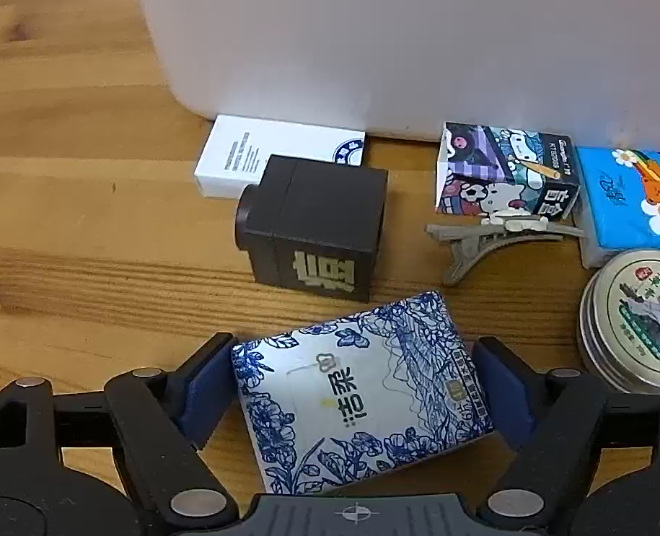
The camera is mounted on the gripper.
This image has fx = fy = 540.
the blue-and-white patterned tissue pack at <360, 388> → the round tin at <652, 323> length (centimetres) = 9.5
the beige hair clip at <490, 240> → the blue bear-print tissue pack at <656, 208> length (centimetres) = 6.6
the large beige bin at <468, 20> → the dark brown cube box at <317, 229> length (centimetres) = 7.8
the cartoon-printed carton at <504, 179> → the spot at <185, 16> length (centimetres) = 12.3
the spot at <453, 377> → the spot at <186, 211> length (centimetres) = 11.8
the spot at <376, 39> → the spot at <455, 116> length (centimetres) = 4.5
